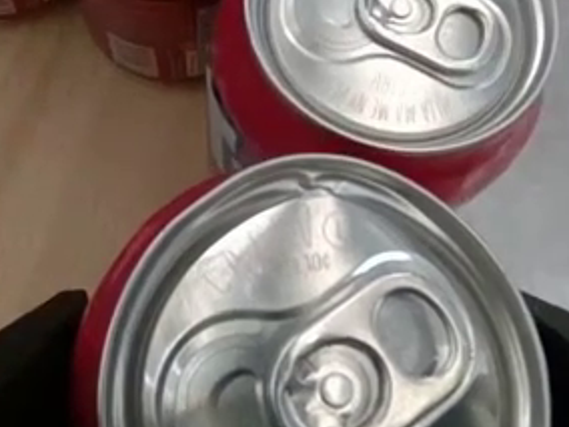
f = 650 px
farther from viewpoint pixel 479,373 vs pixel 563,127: pixel 563,127
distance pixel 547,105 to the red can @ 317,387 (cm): 25.7
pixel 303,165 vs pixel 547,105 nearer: pixel 303,165
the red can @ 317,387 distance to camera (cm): 7.5
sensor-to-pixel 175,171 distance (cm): 22.5
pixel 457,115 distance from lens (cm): 11.1
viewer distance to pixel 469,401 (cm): 7.9
